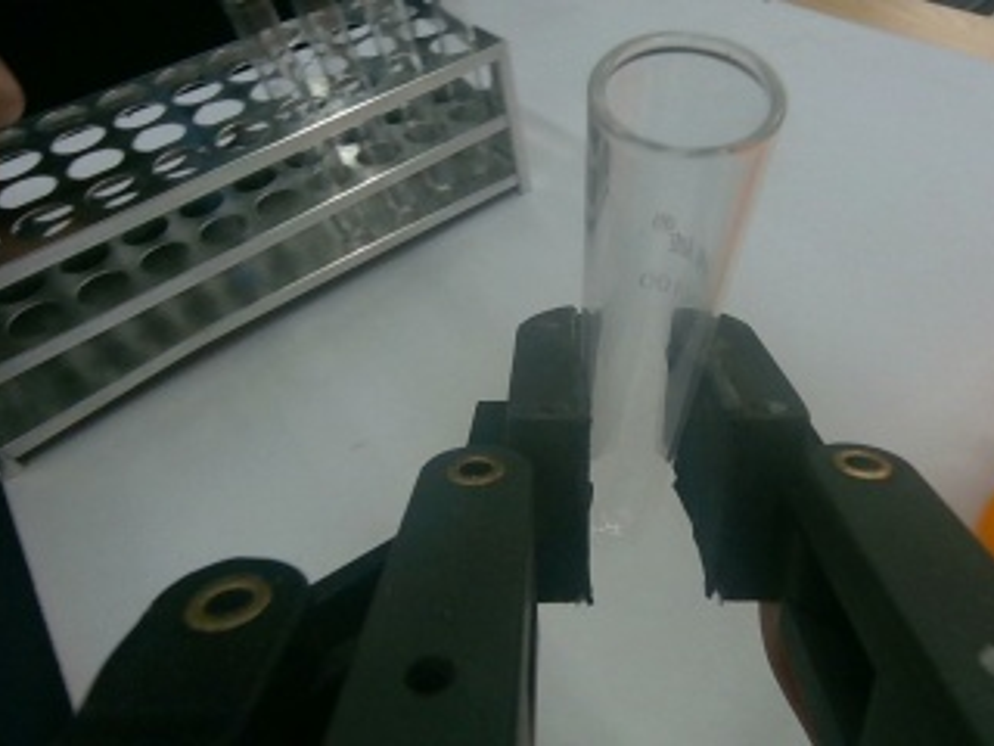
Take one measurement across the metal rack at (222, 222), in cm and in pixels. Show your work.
True span ~ 11.2 cm
Edges: (135, 82), (260, 315)
Span in the image = sqrt((260 - 135)**2 + (315 - 82)**2) = 264 px
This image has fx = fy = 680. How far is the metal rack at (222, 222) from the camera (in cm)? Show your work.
Distance from the camera = focal length * true span / span in the image = 680 * 11.2 / 264 = 28.8 cm
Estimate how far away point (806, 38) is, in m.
0.41
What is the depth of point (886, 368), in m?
0.24
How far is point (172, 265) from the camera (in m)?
0.25
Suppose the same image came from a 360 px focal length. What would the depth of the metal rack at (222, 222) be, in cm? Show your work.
Distance from the camera = focal length * true span / span in the image = 360 * 11.2 / 264 = 15.3 cm
